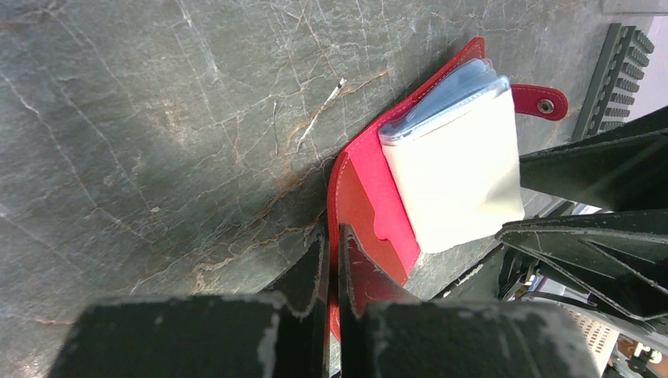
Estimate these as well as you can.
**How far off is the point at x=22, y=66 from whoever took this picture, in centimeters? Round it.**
8 cm

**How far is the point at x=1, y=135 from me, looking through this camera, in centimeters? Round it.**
8 cm

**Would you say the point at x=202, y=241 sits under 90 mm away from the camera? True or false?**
False

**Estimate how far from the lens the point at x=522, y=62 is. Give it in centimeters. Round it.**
24 cm

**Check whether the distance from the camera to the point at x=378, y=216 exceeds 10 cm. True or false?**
True

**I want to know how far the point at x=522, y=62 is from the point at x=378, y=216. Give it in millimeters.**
166 mm

